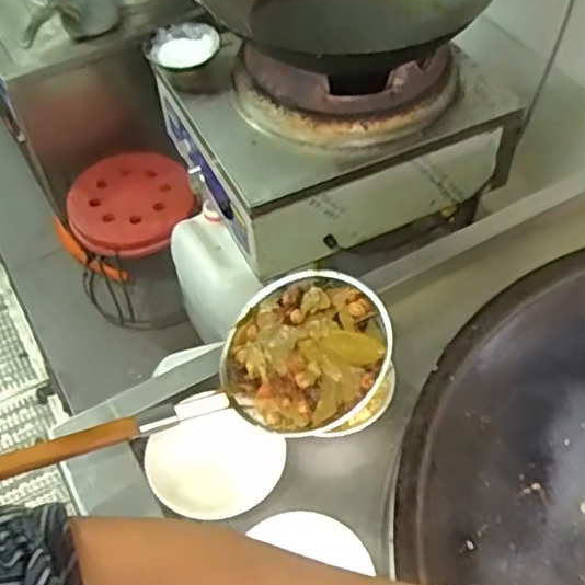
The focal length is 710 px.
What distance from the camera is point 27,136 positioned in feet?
6.499

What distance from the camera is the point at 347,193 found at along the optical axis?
1.233 m

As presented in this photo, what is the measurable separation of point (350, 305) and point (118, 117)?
135.7 cm

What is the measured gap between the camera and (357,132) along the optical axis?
1221mm

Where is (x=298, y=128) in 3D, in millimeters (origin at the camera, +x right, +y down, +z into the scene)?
(10, -278, 1219)

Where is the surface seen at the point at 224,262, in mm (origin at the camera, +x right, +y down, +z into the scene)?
(-149, -65, 1559)

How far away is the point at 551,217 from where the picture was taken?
102.3cm

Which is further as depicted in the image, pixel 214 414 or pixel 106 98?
pixel 106 98

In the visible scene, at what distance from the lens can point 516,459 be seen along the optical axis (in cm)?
89.0

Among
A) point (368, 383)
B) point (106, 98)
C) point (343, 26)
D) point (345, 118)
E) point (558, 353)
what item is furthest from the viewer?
point (106, 98)

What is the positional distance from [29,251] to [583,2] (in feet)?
5.380

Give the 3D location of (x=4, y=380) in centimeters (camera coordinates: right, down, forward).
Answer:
(-74.8, 23.0, 186.4)

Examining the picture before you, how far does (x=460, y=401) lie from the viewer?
808 mm

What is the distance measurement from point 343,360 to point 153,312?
1218 millimetres

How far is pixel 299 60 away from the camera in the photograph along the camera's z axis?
116.9 centimetres

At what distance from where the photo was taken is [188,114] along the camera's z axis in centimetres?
137.0

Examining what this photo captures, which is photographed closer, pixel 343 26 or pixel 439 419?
pixel 439 419

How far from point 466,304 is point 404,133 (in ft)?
1.274

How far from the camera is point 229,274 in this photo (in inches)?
60.65

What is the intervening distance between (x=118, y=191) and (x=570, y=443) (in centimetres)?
123.8

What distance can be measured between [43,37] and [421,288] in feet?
4.212

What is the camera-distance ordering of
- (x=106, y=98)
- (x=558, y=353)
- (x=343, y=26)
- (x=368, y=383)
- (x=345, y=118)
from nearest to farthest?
1. (x=368, y=383)
2. (x=558, y=353)
3. (x=345, y=118)
4. (x=343, y=26)
5. (x=106, y=98)

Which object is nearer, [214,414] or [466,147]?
[214,414]
